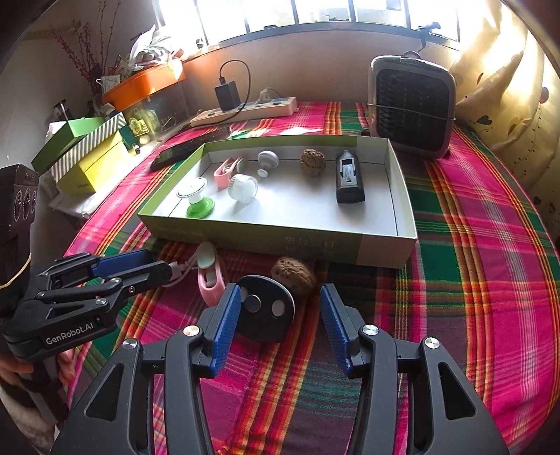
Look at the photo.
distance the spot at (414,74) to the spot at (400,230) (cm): 19
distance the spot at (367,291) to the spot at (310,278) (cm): 4
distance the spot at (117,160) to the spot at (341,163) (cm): 54
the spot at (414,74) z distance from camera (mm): 158
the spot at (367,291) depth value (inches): 5
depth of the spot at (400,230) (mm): 151
